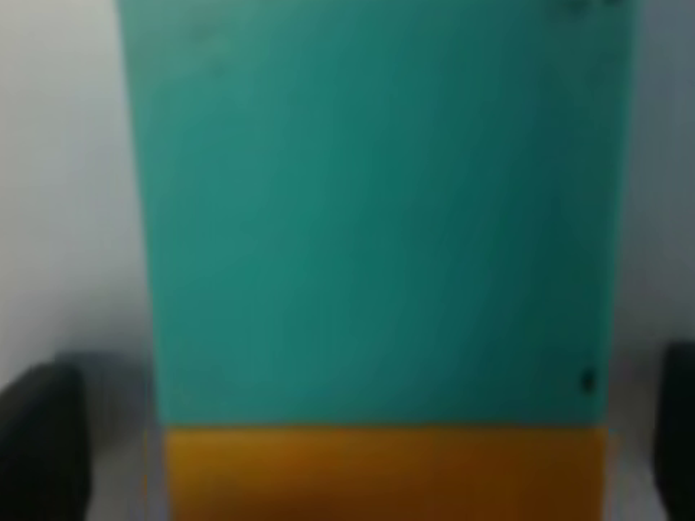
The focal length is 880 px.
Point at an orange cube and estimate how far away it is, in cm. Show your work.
Location: (381, 475)
Endpoints: (167, 473), (601, 473)
Size in pixels = 601 - 167 = 434 px
True size: about 4.5 cm
Depth = focal length * true size / size in pixels = 880 * 4.5 / 434 = 9.1 cm
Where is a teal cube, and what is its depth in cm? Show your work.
Location: (375, 191)
Endpoints: (140, 185), (620, 185)
Size in pixels = 620 - 140 = 480 px
True size: about 4.5 cm
Depth = focal length * true size / size in pixels = 880 * 4.5 / 480 = 8.2 cm
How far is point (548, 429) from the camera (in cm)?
9.0
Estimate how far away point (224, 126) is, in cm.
8.0
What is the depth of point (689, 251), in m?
0.114
